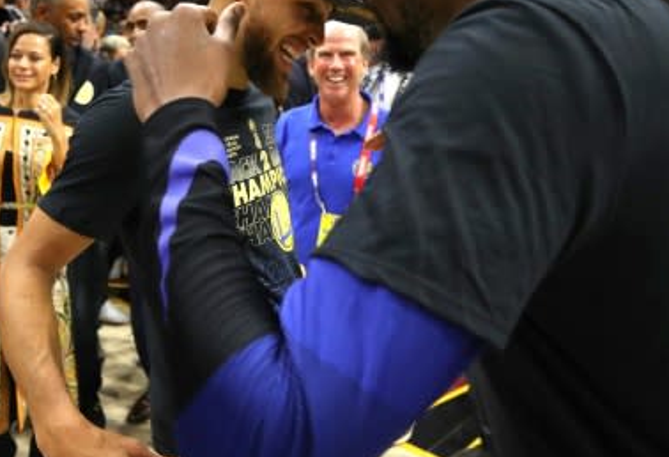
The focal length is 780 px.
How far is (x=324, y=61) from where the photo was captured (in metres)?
3.66

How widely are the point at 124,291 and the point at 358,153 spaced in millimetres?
3211

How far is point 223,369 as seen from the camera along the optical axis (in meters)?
0.76

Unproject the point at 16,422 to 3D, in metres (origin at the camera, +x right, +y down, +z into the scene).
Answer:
(-1.64, 1.00, 3.98)

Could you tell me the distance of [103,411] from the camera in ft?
13.9

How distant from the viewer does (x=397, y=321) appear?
708mm

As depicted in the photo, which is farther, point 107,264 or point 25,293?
point 107,264

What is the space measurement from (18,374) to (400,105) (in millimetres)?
1204

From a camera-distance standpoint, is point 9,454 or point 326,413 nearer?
point 326,413

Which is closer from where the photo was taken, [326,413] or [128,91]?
[326,413]

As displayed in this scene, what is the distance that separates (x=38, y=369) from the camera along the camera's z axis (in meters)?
1.61

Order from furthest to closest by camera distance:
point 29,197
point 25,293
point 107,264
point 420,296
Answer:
point 107,264 > point 29,197 > point 25,293 > point 420,296

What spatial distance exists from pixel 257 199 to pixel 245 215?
0.11 m

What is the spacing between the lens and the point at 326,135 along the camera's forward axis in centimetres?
375

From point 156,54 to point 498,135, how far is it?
1.58ft

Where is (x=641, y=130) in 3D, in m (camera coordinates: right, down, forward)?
(0.32, -0.10, 0.82)

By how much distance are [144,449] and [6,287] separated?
0.54m

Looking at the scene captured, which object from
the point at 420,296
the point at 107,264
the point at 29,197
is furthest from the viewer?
the point at 107,264

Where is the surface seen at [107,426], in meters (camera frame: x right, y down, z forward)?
(-1.22, 1.05, 4.14)

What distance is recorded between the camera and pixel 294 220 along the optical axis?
3642mm

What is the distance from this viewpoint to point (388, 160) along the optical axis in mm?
752

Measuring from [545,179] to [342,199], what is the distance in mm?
2949

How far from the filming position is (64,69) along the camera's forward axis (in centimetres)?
397
